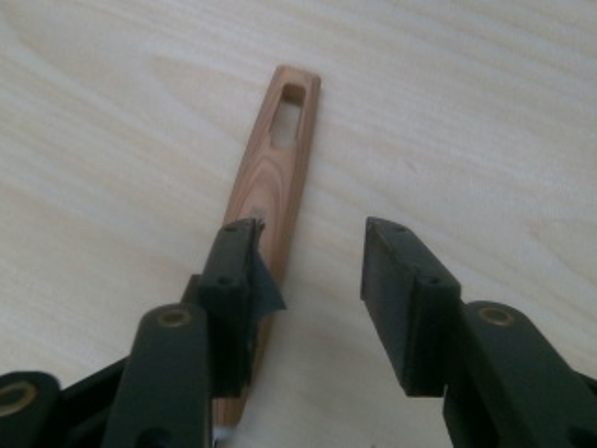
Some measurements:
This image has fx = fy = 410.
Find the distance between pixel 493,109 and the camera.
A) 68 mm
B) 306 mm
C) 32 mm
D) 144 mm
D)
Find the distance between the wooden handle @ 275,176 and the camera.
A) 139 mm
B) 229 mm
A)
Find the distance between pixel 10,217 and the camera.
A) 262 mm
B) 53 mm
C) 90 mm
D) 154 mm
D)
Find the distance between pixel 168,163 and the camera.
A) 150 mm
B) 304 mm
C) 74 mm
A)
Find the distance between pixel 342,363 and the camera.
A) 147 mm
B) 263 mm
A)
